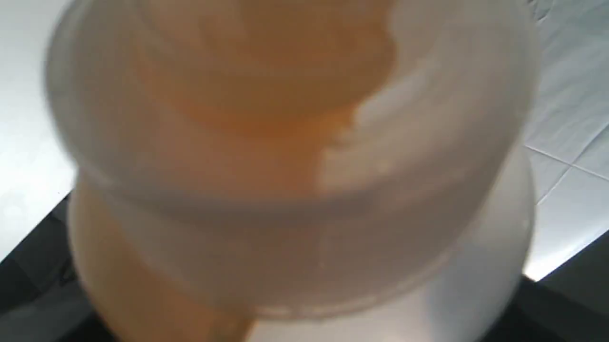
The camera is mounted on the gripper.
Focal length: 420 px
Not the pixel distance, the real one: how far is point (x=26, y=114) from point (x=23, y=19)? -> 76 mm.
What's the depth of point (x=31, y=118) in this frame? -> 330 mm.
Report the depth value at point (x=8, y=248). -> 376 mm.
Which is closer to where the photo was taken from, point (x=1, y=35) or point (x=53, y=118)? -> Point (x=1, y=35).
